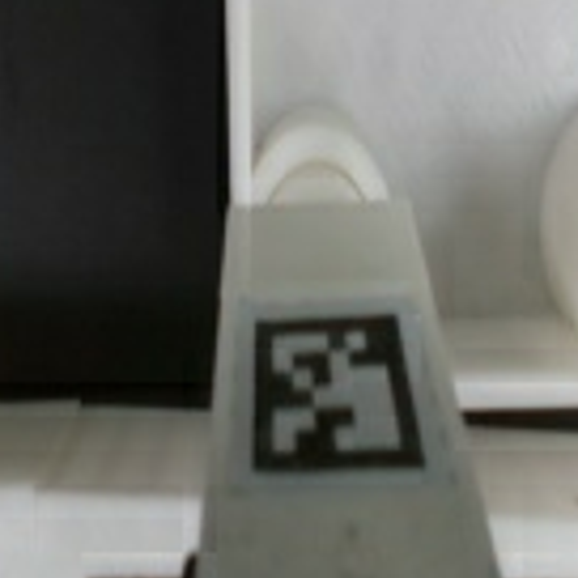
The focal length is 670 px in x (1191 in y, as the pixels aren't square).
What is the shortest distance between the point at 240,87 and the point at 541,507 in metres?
0.078

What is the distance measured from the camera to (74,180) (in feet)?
0.525

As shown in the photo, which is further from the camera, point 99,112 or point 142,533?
point 99,112

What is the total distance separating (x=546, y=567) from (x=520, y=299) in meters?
0.044

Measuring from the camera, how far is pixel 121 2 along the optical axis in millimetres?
155

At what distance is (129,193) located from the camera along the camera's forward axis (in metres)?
0.161

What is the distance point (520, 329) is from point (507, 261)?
0.011 m

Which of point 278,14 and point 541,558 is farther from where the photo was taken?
point 278,14

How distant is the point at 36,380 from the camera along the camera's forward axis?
0.166m

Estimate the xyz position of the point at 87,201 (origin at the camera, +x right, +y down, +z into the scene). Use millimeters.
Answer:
(-48, -12, 161)

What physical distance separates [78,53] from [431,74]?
8.2 centimetres

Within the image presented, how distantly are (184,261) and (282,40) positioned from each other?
38mm

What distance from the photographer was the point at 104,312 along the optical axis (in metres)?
0.164

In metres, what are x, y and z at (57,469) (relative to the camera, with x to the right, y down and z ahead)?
(-0.049, 0.021, 0.142)

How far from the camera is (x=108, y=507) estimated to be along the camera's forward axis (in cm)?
13.6

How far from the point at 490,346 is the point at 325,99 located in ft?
0.162

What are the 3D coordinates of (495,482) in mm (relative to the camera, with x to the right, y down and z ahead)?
(43, 23, 140)

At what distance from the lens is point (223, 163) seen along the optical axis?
0.525 ft

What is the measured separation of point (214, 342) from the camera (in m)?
0.165

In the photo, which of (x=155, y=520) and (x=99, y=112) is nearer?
(x=155, y=520)

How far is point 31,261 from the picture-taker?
162mm
